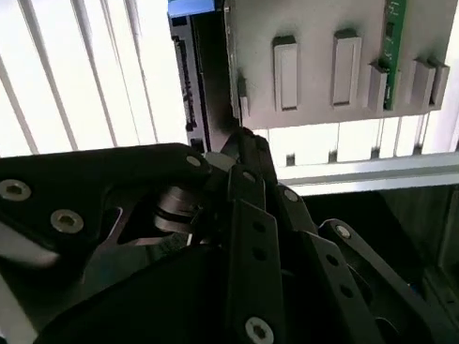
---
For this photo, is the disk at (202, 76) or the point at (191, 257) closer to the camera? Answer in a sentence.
Of the disk at (202, 76) and the point at (191, 257), the one in front from the camera's view is the point at (191, 257).

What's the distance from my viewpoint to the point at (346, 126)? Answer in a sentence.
Seen from the camera, the point at (346, 126) lies at a depth of 33.5 centimetres.

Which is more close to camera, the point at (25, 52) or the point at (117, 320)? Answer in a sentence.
Depth-wise, of the point at (25, 52) and the point at (117, 320), the nearer is the point at (117, 320).

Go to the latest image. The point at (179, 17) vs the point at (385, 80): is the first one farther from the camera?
No.

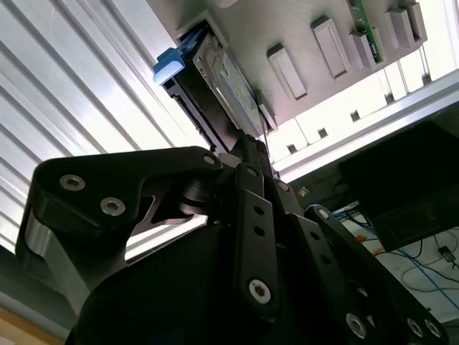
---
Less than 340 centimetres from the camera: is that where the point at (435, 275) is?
Yes.

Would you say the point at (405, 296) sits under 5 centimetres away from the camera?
No.

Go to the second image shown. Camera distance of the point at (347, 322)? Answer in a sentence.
Judging by eye, the point at (347, 322) is 6.5 centimetres from the camera.

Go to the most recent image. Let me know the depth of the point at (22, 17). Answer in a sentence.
Relative to the camera, the point at (22, 17) sits at a depth of 27.0 centimetres.

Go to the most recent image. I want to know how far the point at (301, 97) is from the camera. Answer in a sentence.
The point at (301, 97) lies at roughly 29.2 centimetres from the camera.

